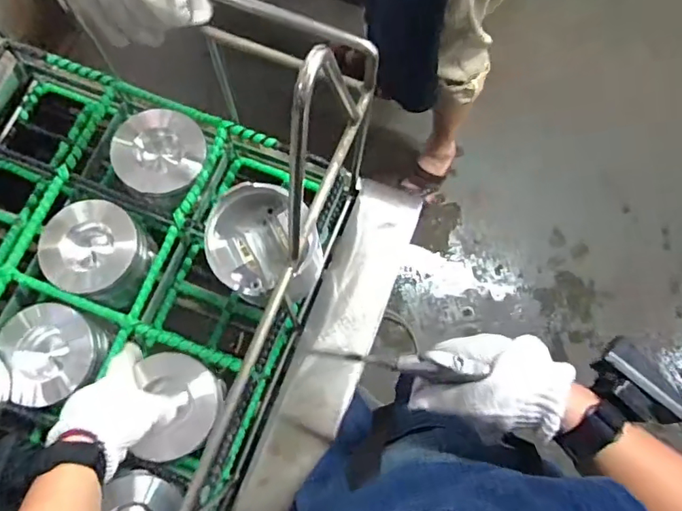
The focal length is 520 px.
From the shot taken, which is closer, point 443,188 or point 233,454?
point 233,454

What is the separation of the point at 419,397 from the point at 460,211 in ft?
3.285

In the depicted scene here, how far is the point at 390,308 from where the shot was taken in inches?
53.32

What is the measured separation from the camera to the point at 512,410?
402 mm

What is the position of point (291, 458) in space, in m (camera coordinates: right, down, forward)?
(-0.059, 0.240, 0.611)

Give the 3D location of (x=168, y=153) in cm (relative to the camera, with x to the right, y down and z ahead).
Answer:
(-21.4, -12.7, 64.1)

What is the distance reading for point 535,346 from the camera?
439 mm

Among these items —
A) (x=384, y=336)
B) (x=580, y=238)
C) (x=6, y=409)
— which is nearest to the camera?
(x=6, y=409)

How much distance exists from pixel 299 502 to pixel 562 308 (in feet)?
3.583

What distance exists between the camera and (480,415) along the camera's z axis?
0.411 meters

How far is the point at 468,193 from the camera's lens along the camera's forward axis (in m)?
1.443

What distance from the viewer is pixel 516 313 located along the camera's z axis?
1374mm

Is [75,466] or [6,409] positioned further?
[6,409]

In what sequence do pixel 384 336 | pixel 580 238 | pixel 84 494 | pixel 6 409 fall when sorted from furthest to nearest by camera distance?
pixel 580 238
pixel 384 336
pixel 6 409
pixel 84 494

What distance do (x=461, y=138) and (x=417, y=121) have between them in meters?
0.191

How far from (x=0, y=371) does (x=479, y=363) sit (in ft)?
1.605

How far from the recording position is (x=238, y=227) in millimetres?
556

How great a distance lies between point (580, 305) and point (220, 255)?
3.795ft

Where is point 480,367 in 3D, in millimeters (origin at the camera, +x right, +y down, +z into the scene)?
(110, 89, 410)

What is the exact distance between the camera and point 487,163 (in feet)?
4.681

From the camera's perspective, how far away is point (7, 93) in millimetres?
695

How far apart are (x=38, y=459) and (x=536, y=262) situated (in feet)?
4.097

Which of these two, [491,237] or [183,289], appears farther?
[491,237]
